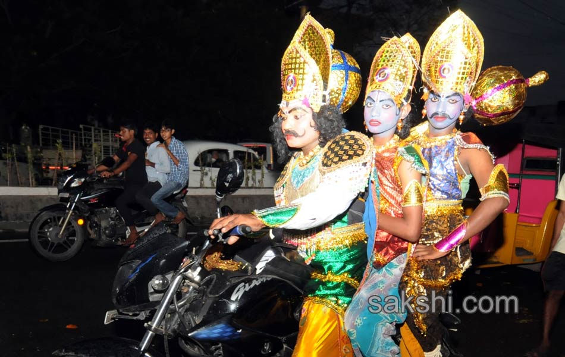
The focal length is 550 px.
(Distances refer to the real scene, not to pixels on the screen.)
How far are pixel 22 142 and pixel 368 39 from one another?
1398cm

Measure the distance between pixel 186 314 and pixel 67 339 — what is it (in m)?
2.58

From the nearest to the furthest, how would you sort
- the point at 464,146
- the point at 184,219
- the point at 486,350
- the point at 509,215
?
the point at 464,146, the point at 486,350, the point at 509,215, the point at 184,219

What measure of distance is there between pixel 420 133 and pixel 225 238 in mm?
2001

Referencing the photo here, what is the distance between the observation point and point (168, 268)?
2572 mm

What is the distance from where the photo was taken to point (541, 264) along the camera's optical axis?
7.45 m

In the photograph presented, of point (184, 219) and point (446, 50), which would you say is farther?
point (184, 219)

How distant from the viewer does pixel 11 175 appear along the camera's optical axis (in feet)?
36.9

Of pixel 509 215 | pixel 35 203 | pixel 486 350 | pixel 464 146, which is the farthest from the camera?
pixel 35 203

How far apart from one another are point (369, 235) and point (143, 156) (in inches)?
230

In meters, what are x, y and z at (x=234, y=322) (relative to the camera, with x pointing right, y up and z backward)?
(-0.20, -0.61, -2.35)

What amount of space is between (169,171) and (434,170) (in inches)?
205

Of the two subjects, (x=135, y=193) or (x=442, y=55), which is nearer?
(x=442, y=55)

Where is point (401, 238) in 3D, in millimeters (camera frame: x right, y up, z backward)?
(659, -336, -3061)

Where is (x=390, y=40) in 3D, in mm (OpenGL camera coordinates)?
(666, 849, -3396)

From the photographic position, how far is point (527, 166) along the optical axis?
7.41m

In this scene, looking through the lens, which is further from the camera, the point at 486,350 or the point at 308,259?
the point at 486,350

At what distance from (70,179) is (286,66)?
16.9 ft

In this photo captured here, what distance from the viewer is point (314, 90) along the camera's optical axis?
8.71 ft

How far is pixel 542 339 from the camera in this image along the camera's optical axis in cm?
447

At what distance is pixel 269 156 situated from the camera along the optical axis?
14.5 m

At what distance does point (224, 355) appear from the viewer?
2424 mm

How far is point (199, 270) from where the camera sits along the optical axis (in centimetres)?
243
